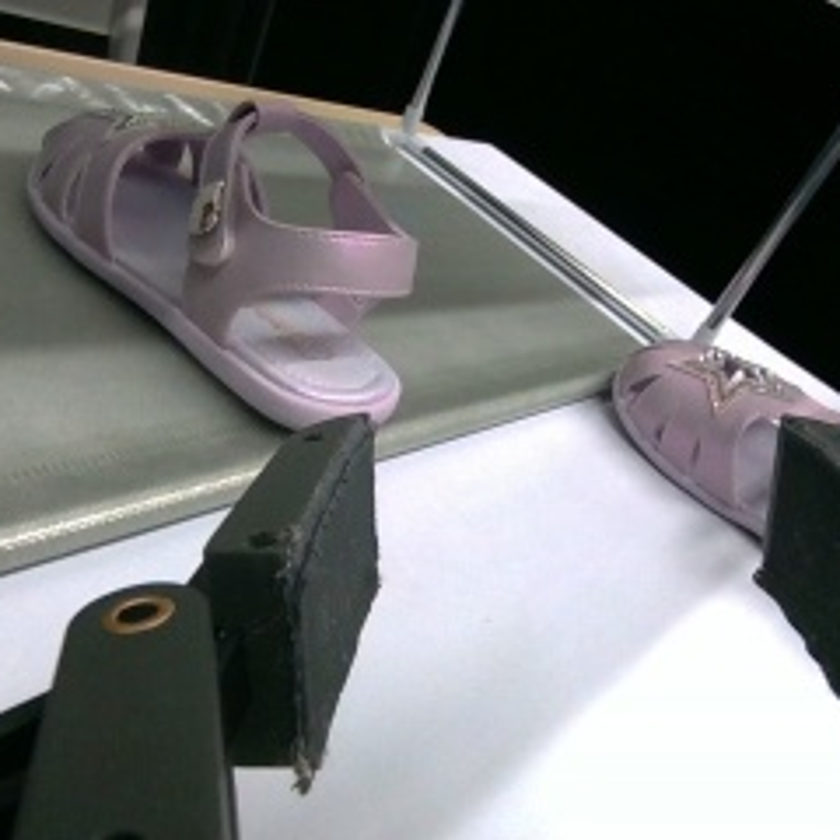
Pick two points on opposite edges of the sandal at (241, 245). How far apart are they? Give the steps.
True size ≈ 8.3 cm
Edges: (171, 330), (333, 137)
Apparent size = √((333 − 171)² + (330 − 137)²) = 252 px
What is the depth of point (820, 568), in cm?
8.9
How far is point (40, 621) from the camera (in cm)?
15.5
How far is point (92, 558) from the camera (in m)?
0.172
